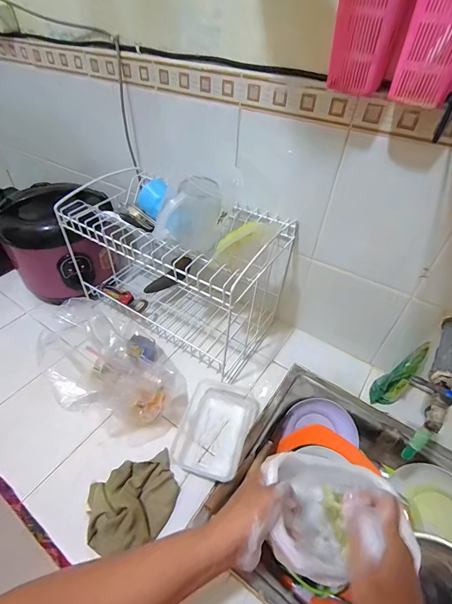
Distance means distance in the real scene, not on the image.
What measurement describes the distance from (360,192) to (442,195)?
12.1 centimetres

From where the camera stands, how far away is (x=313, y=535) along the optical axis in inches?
15.65

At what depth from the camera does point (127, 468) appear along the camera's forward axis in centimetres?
54.7

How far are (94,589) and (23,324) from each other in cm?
72.3

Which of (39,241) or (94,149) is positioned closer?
(39,241)

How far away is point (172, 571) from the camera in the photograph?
299mm

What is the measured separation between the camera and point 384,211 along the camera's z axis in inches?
21.13

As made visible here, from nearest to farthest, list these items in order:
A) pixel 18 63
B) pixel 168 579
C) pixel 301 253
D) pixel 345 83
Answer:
pixel 168 579, pixel 345 83, pixel 301 253, pixel 18 63

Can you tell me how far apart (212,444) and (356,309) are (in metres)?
0.43

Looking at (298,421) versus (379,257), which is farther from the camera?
(298,421)

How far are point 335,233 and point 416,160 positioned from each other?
179mm

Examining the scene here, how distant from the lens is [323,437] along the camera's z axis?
0.66m

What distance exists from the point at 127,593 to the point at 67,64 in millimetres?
964

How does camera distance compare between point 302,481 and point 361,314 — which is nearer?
point 302,481

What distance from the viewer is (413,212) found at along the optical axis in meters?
0.51

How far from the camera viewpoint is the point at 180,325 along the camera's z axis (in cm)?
80.3

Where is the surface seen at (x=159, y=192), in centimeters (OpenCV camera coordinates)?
(-13.8, -22.9, 64.6)

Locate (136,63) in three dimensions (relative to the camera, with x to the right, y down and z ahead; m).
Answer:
(-0.174, -0.463, 0.603)

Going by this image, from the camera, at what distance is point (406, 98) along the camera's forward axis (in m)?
0.38

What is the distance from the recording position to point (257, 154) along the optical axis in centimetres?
59.4

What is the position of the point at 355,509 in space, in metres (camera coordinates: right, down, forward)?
(0.131, 0.210, 0.314)

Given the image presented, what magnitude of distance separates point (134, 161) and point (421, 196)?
61.6 centimetres

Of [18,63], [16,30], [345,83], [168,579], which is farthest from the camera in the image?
[18,63]
